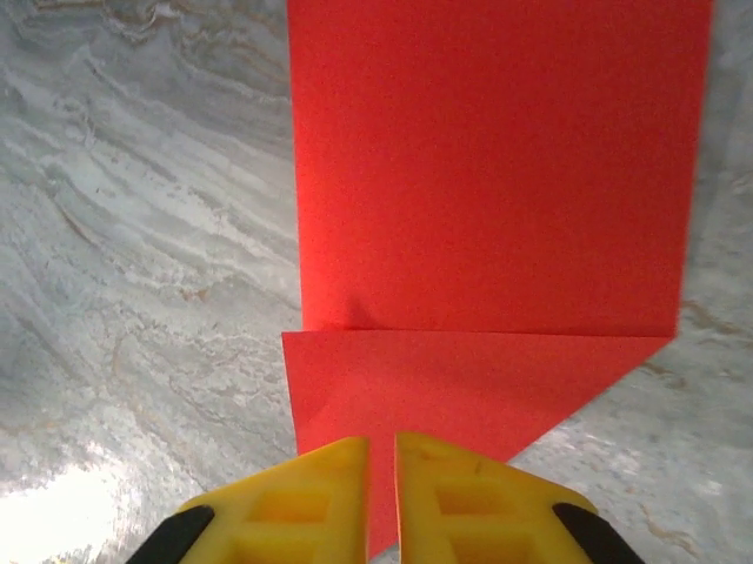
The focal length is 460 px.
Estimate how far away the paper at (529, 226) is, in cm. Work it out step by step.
True span ≈ 9.9 cm
Edges: (299, 224), (686, 228)
Span in pixels = sqrt((686 - 299)^2 + (228 - 224)^2) = 387 px
Depth = focal length * true span / span in pixels = 460 * 9.9 / 387 = 11.8 cm
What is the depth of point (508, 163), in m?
0.112
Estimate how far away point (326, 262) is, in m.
0.135
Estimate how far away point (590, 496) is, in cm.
12.0
